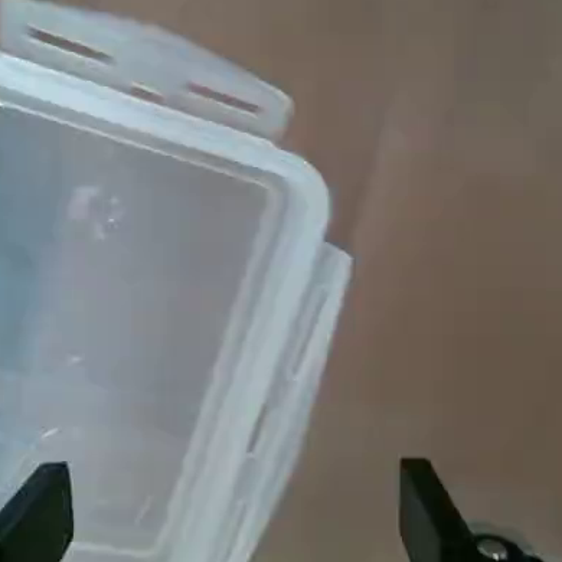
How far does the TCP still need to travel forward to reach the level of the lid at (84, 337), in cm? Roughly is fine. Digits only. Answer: 16
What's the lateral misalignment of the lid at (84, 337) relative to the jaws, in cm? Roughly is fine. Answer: left 10
